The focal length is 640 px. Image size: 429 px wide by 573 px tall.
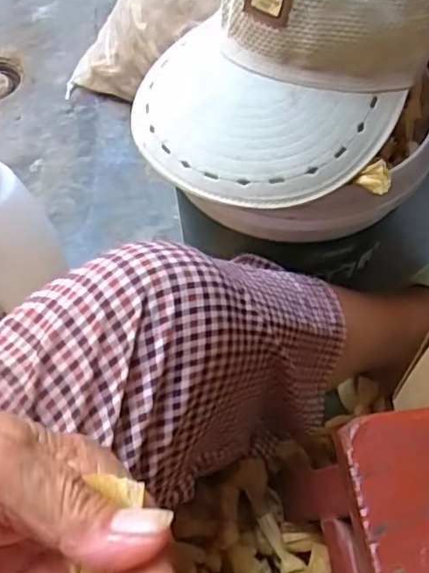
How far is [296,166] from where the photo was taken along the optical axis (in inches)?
19.41

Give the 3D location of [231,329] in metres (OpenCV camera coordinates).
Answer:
(0.010, 0.026, 0.383)

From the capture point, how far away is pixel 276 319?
1.428 ft

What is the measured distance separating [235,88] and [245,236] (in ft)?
0.438

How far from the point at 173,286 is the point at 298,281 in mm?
179

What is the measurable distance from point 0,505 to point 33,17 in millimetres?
1094

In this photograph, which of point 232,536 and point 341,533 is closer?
point 341,533

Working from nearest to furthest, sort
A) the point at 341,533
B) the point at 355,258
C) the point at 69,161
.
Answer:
the point at 341,533, the point at 355,258, the point at 69,161

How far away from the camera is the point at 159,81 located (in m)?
0.565

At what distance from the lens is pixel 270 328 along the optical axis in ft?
1.380

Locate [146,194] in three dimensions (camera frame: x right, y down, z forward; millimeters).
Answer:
(-92, -124, 859)

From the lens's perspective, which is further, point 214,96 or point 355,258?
point 355,258

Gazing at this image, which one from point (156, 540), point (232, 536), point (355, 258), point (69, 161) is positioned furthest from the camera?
point (69, 161)

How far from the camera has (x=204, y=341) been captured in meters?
0.367

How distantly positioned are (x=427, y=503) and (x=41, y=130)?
84.6 centimetres

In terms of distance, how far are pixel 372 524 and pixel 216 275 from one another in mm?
189

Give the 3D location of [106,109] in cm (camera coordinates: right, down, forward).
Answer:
(-15.8, -25.7, 91.8)

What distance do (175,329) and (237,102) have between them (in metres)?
0.233

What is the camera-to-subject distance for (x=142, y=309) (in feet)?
1.154

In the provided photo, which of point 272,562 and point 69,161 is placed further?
point 69,161

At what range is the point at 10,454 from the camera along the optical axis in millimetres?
192

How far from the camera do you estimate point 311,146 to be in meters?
0.496

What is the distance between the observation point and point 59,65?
100.0cm
